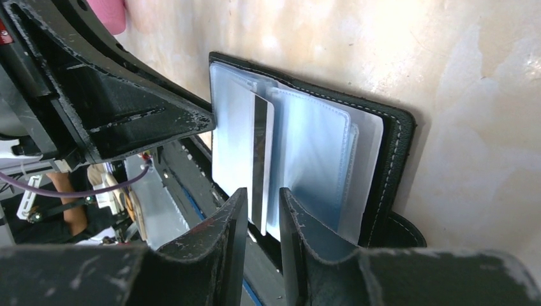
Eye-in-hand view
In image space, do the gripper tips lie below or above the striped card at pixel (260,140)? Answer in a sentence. The gripper tips appear below the striped card at pixel (260,140) in the image.
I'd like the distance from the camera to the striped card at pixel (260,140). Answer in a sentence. I'd say 6.1 inches.
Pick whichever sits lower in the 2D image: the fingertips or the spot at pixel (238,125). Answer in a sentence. In the 2D image, the fingertips appear lower than the spot at pixel (238,125).
